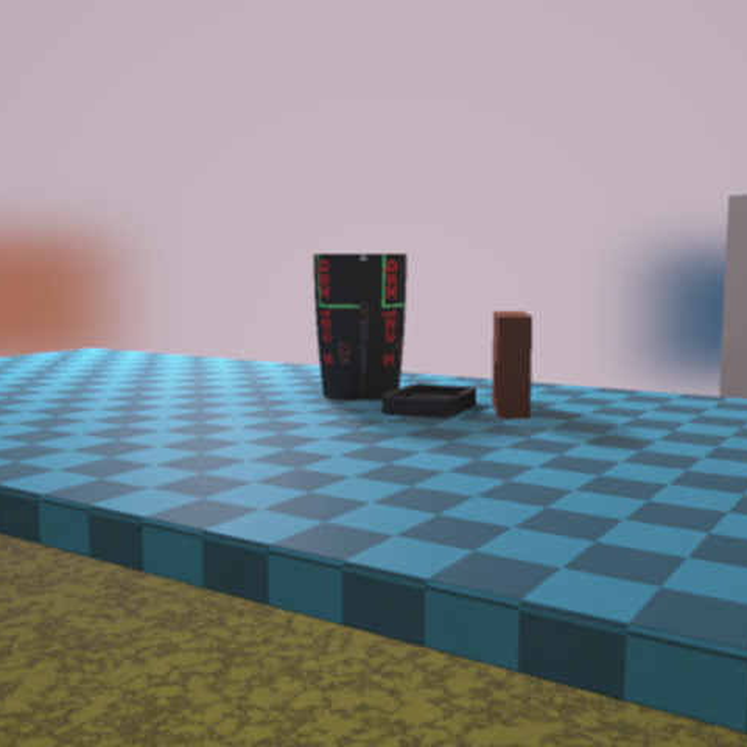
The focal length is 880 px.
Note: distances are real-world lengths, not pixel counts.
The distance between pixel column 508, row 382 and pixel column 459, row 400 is 47 mm.
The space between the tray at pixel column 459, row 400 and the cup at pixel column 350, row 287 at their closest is 20 mm.
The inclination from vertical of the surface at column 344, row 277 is 1 degree.
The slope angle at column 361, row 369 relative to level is 85 degrees.
